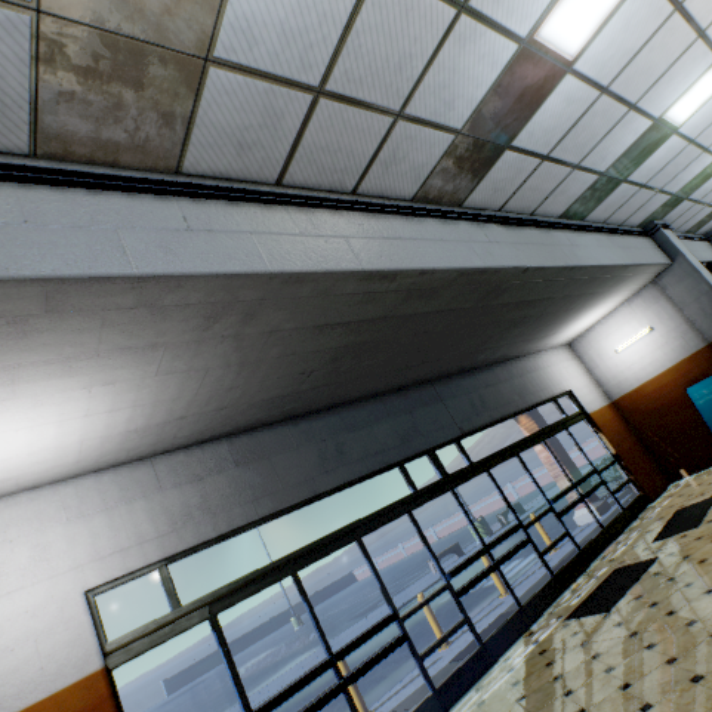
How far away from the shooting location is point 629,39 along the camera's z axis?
15.9 ft

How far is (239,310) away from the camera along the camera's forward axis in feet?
12.3

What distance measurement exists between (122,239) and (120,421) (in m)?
1.96

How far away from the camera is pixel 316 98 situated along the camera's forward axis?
146 inches

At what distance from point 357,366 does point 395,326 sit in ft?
2.72

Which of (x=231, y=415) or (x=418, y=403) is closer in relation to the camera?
(x=231, y=415)

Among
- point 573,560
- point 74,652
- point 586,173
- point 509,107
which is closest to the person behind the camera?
point 74,652

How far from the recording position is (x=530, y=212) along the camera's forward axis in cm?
705

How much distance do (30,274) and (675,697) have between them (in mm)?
5124

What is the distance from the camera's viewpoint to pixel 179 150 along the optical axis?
353cm

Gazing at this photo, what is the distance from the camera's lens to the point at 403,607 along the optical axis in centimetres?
1596

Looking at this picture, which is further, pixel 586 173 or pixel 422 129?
pixel 586 173

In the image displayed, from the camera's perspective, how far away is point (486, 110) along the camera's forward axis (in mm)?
4719

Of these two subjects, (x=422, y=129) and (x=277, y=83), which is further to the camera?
(x=422, y=129)

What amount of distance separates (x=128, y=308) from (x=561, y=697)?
5.00m

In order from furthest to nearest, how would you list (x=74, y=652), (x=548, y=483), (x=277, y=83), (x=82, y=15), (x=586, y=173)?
(x=548, y=483), (x=586, y=173), (x=74, y=652), (x=277, y=83), (x=82, y=15)

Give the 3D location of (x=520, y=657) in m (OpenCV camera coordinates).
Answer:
(2.05, 3.77, 5.70)

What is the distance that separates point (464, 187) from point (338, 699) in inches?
379

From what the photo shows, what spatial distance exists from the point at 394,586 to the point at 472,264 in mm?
24229

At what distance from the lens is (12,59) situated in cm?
264

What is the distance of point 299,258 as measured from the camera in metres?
3.82

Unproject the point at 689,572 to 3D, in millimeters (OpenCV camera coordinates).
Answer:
(3933, 2553, 5374)

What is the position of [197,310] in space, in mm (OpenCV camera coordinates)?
(-1150, -329, 3509)
